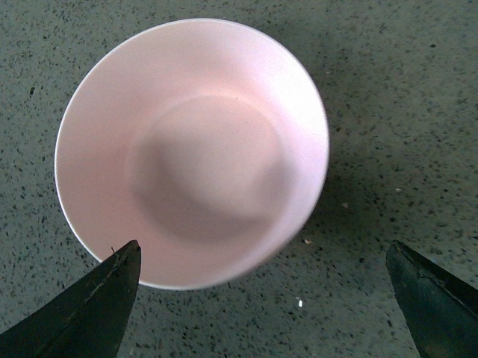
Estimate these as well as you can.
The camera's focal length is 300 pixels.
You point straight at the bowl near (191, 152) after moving 3.5 cm left and 0.0 cm up.
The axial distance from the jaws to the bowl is 7.8 cm.
